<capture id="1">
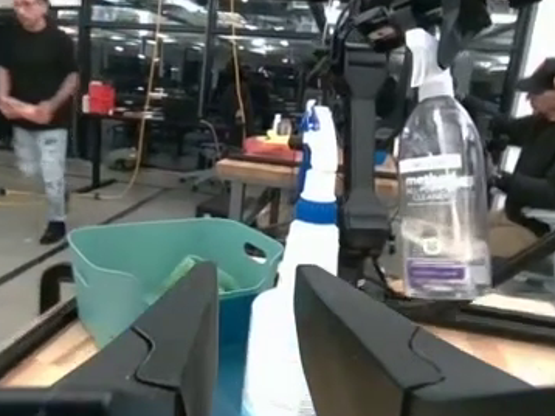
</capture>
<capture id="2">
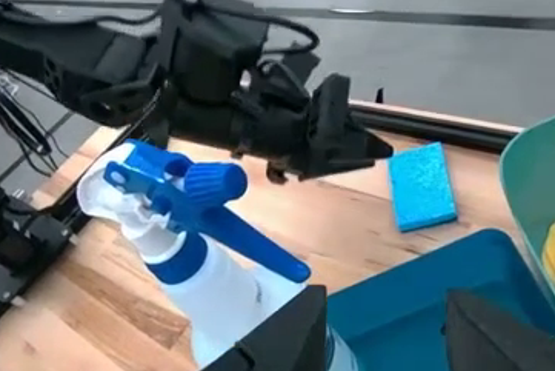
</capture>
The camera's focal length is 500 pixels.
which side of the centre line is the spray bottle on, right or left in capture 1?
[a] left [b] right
b
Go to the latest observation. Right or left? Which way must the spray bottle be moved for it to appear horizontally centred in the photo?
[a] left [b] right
b
